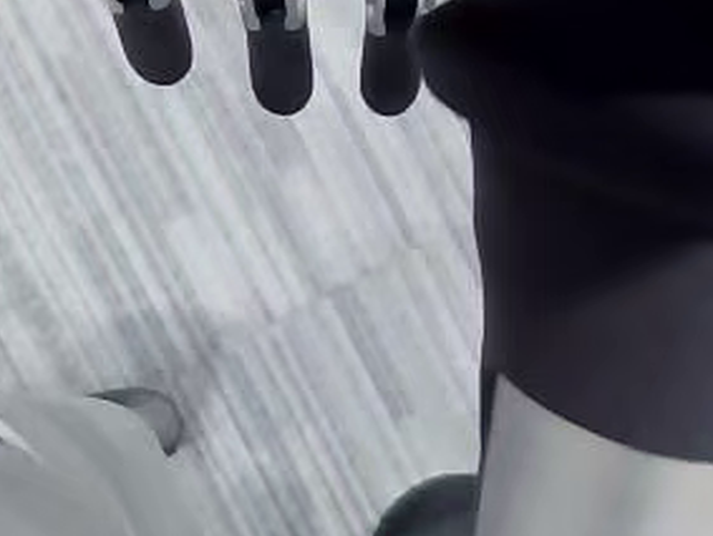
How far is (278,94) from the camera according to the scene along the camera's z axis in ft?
0.53

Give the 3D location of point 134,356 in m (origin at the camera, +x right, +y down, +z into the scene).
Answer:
(-0.159, 0.063, 0.574)

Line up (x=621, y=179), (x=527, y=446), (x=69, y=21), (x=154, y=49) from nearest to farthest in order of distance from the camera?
(x=621, y=179) < (x=527, y=446) < (x=154, y=49) < (x=69, y=21)

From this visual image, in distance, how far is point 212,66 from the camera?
610mm

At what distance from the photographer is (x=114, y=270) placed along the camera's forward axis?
0.57 metres

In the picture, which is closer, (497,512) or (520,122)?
(520,122)

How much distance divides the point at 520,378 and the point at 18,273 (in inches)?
21.33

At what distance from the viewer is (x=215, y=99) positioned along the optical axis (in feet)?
2.00

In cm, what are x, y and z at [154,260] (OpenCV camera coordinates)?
(-14.9, -0.7, 58.3)

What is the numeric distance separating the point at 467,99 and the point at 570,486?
0.129 feet

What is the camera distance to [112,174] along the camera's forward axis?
1.899 ft

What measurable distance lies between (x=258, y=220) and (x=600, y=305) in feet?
1.83

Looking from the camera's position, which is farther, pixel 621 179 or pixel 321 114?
pixel 321 114

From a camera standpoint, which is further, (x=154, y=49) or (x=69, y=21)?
(x=69, y=21)

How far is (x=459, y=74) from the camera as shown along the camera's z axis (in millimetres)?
65

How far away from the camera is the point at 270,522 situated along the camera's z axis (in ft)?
1.95

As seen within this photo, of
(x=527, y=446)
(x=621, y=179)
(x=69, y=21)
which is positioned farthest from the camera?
(x=69, y=21)

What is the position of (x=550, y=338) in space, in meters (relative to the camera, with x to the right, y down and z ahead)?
(0.017, 0.006, 0.067)

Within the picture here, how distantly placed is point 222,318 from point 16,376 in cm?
14.2

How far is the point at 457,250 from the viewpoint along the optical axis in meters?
0.67

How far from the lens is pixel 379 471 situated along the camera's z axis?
0.62 m
